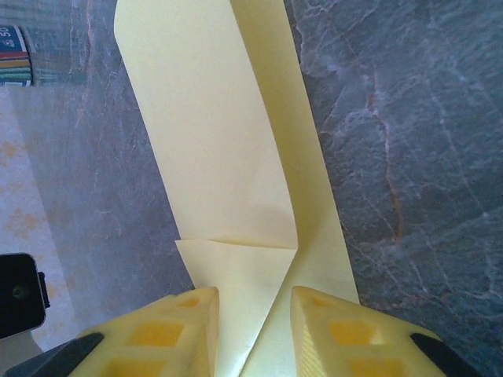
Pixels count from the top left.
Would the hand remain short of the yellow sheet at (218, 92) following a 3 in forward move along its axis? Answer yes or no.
No

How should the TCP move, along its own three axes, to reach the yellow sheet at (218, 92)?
Left: 0.013 m, up: 0.054 m, forward: 0.046 m

